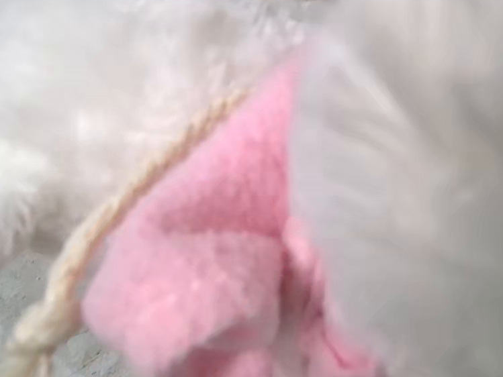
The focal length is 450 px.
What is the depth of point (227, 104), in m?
0.08
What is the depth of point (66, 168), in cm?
8.1
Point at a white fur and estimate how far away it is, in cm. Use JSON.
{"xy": [93, 42], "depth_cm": 8.3}
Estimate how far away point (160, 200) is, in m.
0.06
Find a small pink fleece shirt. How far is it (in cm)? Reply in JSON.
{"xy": [204, 296], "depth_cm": 5.7}
